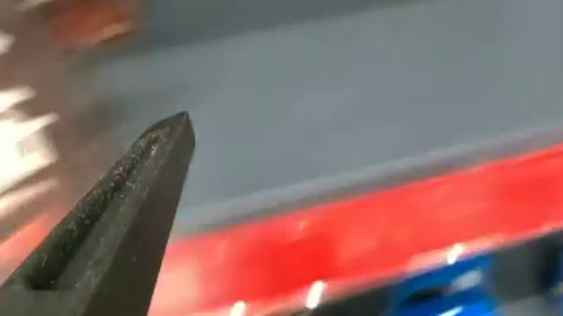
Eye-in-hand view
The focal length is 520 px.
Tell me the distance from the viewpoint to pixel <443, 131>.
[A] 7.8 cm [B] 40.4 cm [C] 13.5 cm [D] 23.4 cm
D
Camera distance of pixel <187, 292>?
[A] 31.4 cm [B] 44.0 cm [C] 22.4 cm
C
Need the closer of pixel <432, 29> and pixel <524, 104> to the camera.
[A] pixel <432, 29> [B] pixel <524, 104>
B
